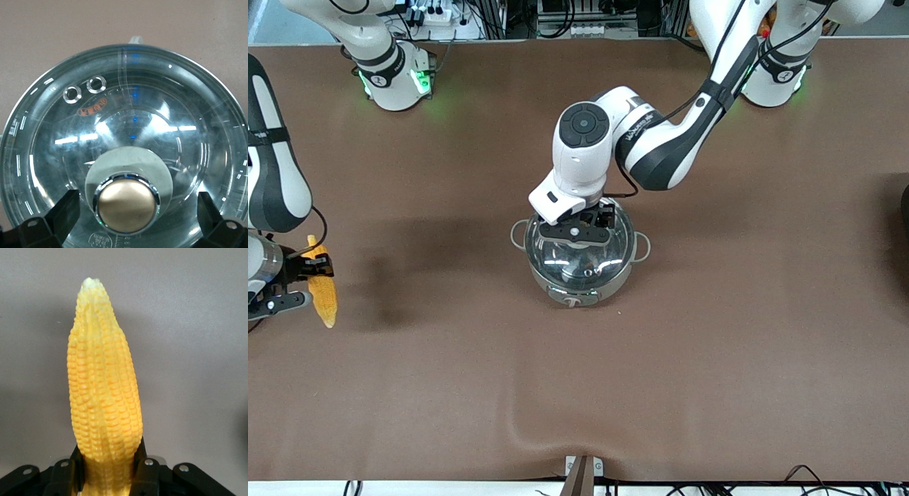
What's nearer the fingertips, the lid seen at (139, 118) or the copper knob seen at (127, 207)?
copper knob
